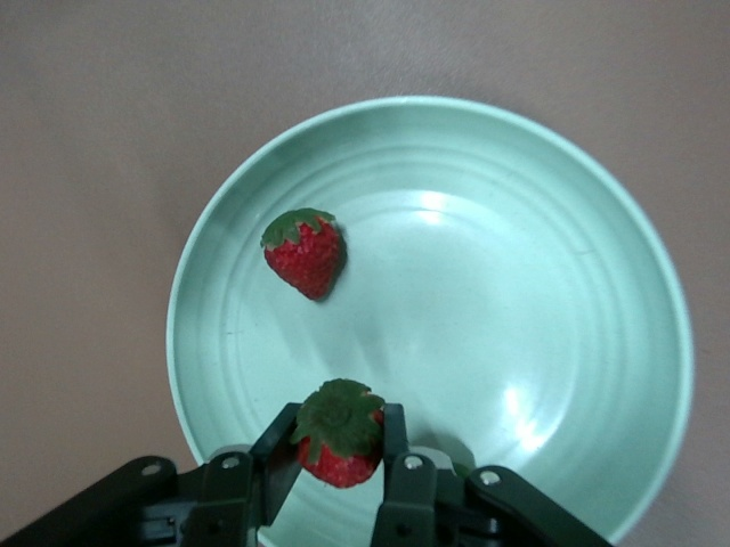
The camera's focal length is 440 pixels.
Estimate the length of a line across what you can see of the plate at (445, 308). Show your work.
Real size ≈ 19.2 cm
Edge pixels: (182, 252), (692, 350)
Size in pixels = sqrt((692 - 182)^2 + (350 - 252)^2) = 519 px
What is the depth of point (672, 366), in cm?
15.3
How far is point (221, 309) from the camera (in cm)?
19.9
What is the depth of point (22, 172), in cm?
22.4
